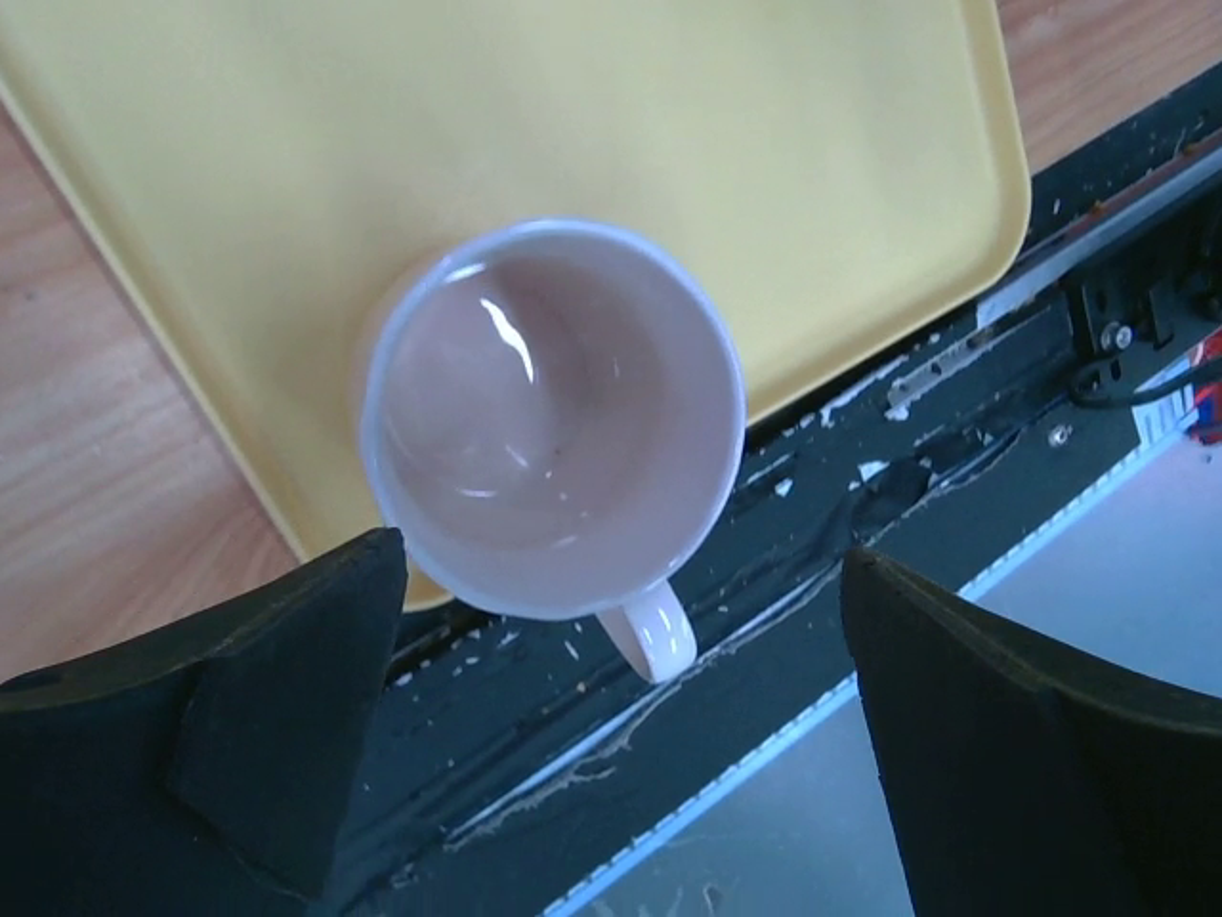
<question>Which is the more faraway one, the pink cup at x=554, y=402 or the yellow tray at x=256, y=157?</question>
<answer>The pink cup is the farther one.</answer>
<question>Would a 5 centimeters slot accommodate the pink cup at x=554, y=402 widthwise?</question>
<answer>no</answer>
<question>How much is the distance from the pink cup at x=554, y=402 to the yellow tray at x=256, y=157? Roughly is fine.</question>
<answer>That's roughly 11 centimeters.</answer>
